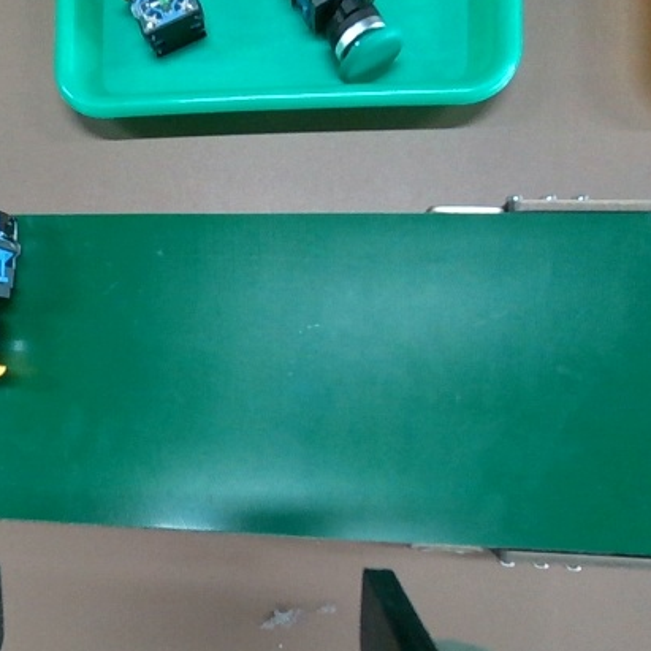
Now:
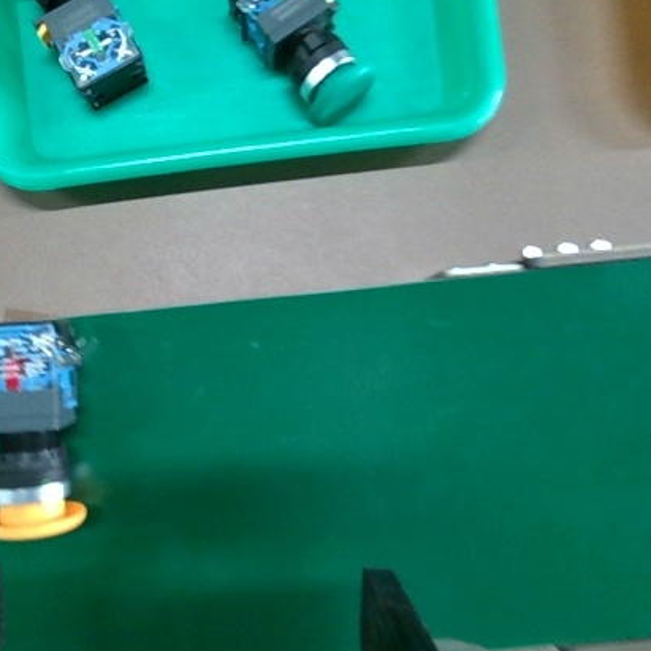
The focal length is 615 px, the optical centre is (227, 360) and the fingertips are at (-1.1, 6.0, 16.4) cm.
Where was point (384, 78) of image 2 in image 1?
[414, 47]
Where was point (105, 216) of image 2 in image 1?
[155, 148]
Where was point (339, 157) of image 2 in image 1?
[363, 112]
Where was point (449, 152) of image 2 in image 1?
[466, 118]
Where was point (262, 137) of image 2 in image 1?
[296, 88]
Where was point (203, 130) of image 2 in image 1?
[247, 80]
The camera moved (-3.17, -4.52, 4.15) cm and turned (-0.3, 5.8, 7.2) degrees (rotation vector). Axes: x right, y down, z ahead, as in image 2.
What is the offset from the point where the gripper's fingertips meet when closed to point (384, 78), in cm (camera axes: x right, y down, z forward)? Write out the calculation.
Match in image 1: (414, 47)
Lens distortion: small
Without the rotation = (414, 47) rotated by (0.3, -5.8, -7.2) degrees = (309, 33)
Shift in x = 309 - 384 = -75 px
Pixels from centre = 309 - 227 = 82 px
Depth = (focal length * move right - pixels from centre * move ahead) / shift = (615 * (-3.17) - 82 * 4.15) / (-75) = (-1949.55 - 340.3) / (-75) = -2289.85 / (-75) = 30.5 cm
Right of the camera = (x - centre x) * depth / focal length = (384 - 227) * 30.5 / 615 = 7.8 cm
Down from the camera = (y - centre y) * depth / focal length = (78 - 360) * 30.5 / 615 = -14.0 cm
Offset = (right, down, depth) - fingertips = (7.8, -14.0, 30.5) - (-1.1, 6.0, 16.4) = (8.9, -20.0, 14.1) cm
Between the fingers? no
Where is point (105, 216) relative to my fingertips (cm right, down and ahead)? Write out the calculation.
Match in image 1: (155, 148)
Lens distortion: small
Without the rotation = (155, 148) rotated by (0.3, -5.8, -7.2) degrees = (64, 155)
Shift in y = 155 - 216 = -61 px
Pixels from centre = 155 - 360 = -205 px
Depth = (focal length * move down - pixels from centre * move ahead) / shift = (615 * (-4.52) - (-205) * 4.15) / (-61) = (-2779.8 - (-850.75)) / (-61) = -1929.05 / (-61) = 31.6 cm
Right of the camera = (x - centre x) * depth / focal length = (105 - 227) * 31.6 / 615 = -6.3 cm
Down from the camera = (y - centre y) * depth / focal length = (216 - 360) * 31.6 / 615 = -7.4 cm
Offset = (right, down, depth) - fingertips = (-6.3, -7.4, 31.6) - (-1.1, 6.0, 16.4) = (-5.2, -13.4, 15.2) cm
Between the fingers? no
